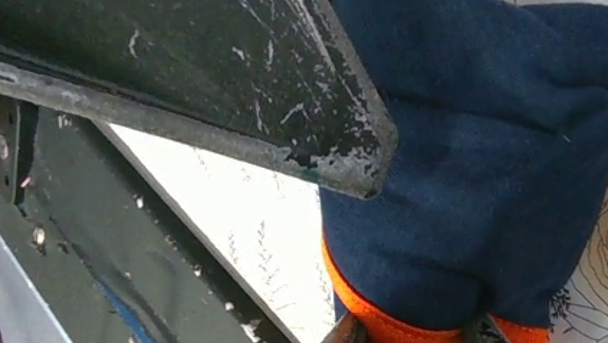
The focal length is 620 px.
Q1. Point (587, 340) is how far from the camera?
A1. I'd say 139 mm.

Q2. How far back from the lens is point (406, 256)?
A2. That's 119 mm.

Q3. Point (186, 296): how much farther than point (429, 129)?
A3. Point (186, 296) is farther by 164 mm.

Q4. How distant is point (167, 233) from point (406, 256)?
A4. The distance is about 183 mm.

